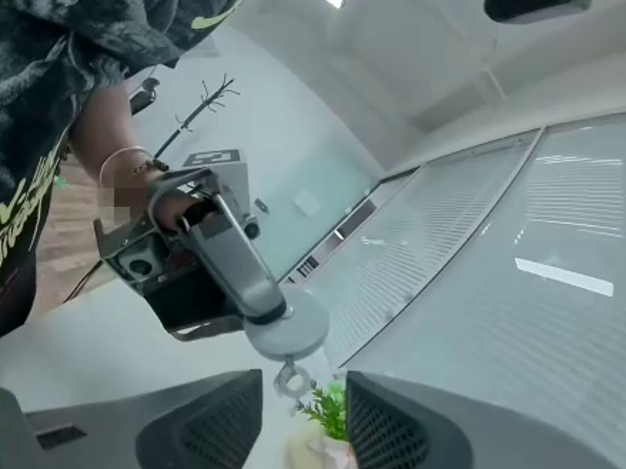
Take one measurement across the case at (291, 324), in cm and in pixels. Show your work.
True size ~ 4.6 cm
Edge pixels: (261, 354), (317, 300)
Apparent size = sqrt((317 - 261)**2 + (354 - 300)**2) = 78 px
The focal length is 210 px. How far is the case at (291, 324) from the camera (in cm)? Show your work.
Depth = focal length * true size / apparent size = 210 * 4.6 / 78 = 12.4 cm
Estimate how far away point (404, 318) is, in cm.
66.2
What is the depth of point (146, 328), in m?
0.261
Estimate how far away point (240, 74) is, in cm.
203.8
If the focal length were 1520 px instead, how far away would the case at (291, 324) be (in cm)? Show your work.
Depth = focal length * true size / apparent size = 1520 * 4.6 / 78 = 89.6 cm
